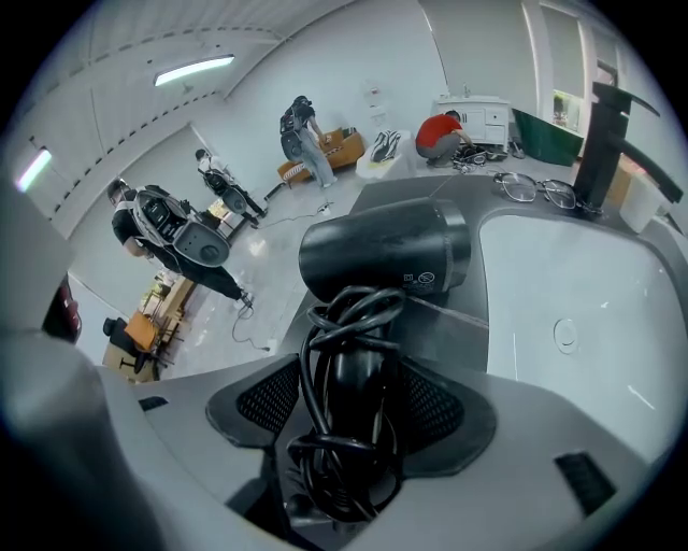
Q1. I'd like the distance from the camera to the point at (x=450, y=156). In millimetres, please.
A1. about 1479 mm

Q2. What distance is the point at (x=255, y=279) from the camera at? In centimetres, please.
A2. about 171.7 cm

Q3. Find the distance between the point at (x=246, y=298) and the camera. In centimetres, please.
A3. about 156.0 cm

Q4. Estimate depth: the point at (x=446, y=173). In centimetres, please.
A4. about 147.0 cm

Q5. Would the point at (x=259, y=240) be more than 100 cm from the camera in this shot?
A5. yes

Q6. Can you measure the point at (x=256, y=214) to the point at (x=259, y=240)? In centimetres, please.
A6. about 104.6 cm

